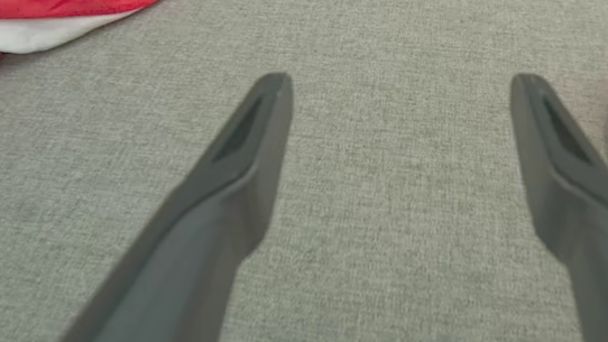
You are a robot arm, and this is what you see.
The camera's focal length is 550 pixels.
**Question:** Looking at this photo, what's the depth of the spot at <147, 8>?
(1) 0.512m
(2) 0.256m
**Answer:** 2

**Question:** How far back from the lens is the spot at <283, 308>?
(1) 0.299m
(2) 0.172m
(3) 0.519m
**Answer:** 2

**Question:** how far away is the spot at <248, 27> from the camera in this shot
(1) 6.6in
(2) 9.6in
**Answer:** 2

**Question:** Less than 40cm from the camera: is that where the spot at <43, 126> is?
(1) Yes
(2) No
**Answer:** 1

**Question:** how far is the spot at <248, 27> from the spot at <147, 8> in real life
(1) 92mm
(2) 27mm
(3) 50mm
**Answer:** 3

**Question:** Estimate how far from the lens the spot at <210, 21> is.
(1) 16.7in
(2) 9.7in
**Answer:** 2

